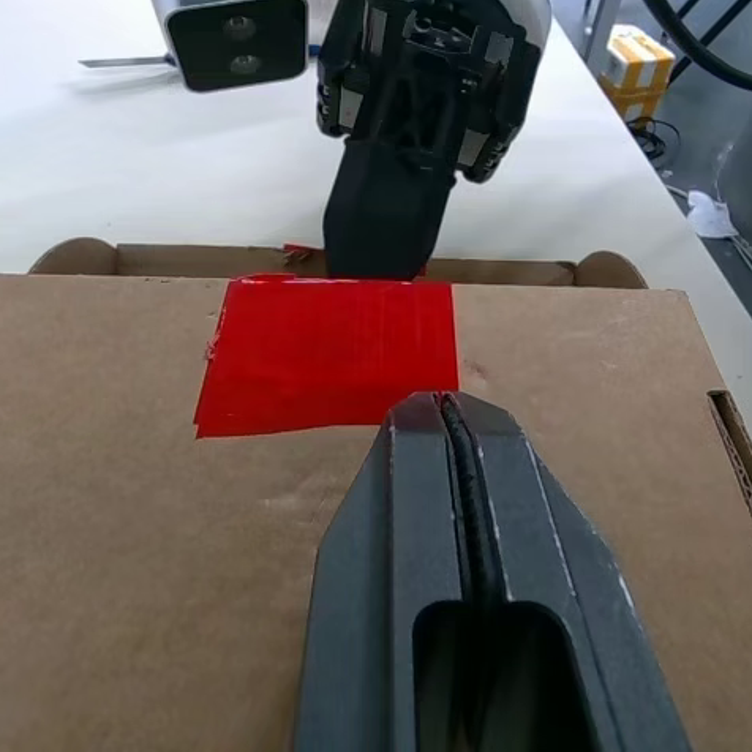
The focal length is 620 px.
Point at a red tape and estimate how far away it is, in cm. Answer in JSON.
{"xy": [308, 353], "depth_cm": 11.4}
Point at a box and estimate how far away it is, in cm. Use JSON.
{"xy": [101, 566], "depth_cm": 8.9}
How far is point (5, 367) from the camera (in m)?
0.11
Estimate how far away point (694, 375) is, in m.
0.12
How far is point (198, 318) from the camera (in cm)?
11.9
